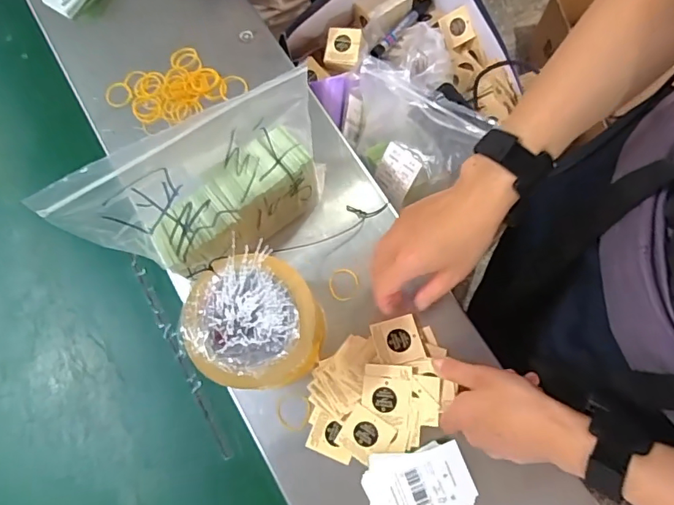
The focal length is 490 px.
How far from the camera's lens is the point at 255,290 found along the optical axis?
38.7 cm

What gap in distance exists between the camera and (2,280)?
554mm

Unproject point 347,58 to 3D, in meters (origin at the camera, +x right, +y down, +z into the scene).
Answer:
(0.015, -0.262, 0.663)

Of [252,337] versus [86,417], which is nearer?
[252,337]

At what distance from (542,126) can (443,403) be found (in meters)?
0.252

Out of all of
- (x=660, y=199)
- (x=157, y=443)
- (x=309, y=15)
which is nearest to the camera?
(x=660, y=199)

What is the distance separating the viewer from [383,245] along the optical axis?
411mm

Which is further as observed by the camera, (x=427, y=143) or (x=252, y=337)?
(x=427, y=143)

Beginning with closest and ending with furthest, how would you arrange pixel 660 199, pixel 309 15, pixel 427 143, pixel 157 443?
pixel 660 199 < pixel 157 443 < pixel 427 143 < pixel 309 15

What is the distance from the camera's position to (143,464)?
1.622 feet

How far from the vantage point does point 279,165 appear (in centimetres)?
45.5

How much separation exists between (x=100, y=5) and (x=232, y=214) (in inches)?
16.12

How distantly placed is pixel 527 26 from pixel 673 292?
129.9cm

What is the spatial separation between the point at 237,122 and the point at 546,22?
1.164 meters

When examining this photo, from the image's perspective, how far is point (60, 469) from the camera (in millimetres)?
525

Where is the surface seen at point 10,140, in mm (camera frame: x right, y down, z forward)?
(-413, -142, 620)

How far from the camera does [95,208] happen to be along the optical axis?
37.7cm

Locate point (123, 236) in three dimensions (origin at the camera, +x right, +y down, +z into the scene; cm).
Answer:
(-17.8, -1.3, 40.8)

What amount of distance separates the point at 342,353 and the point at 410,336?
0.226 ft

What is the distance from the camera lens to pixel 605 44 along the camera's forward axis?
0.323 meters

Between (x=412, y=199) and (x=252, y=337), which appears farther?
(x=412, y=199)

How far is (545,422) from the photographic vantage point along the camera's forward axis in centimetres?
34.9

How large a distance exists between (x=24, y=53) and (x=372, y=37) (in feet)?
1.546
